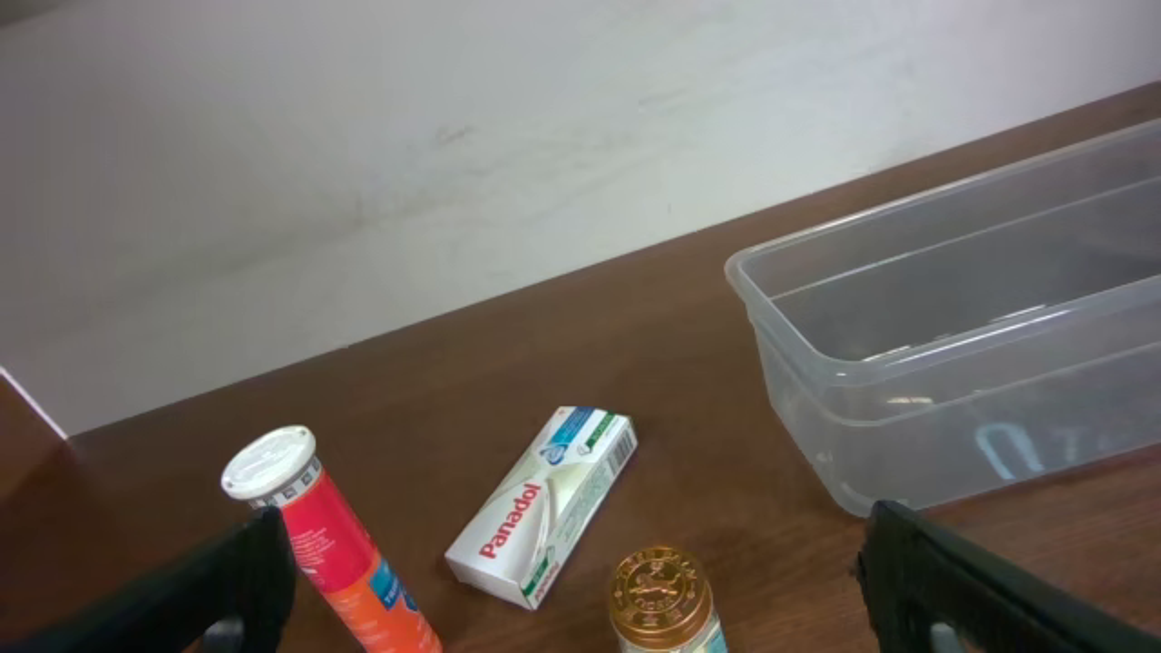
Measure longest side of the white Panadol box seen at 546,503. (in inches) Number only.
4.7

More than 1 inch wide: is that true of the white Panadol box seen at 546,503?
Yes.

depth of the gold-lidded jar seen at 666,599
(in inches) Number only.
8.3

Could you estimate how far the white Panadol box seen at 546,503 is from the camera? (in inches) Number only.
12.0

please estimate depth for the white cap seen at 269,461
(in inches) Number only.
7.9

